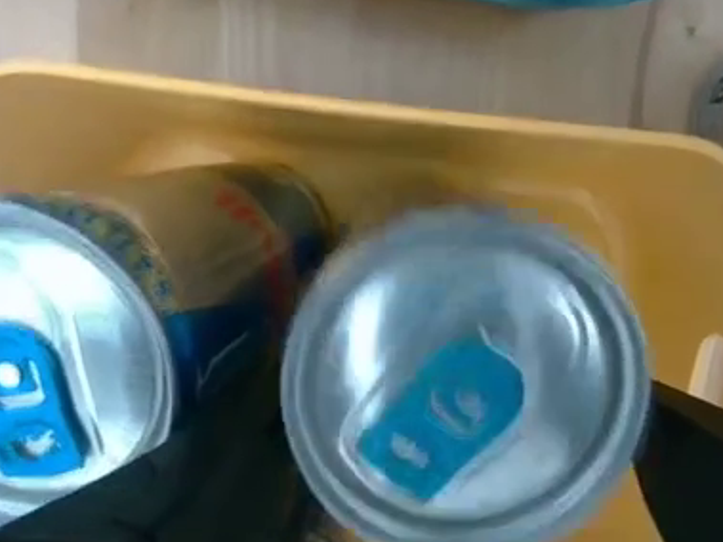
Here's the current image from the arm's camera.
How far off is the surface at x=586, y=411 from whoever took this picture?
[1] 681 millimeters
[2] 80 millimeters
[3] 333 millimeters
[4] 163 millimeters
2
Work out whether the surface at x=163, y=479 or the surface at x=250, y=71 is the more distant one.
[1] the surface at x=163, y=479
[2] the surface at x=250, y=71
2
Estimate, in the real 3D scene, the distance from the surface at x=647, y=46 to the surface at x=250, y=71.
[1] 230 millimeters
[2] 132 millimeters
2
Give me the depth of the surface at x=334, y=300.
[1] 81 millimeters
[2] 128 millimeters
1
Where along the depth axis is the surface at x=603, y=258, counting from the camera?
[1] 52 millimeters
[2] 411 millimeters
[3] 207 millimeters
[4] 104 millimeters
3
In this picture, how far from the camera is the surface at x=252, y=176?
[1] 167 millimeters
[2] 269 millimeters
[3] 433 millimeters
1
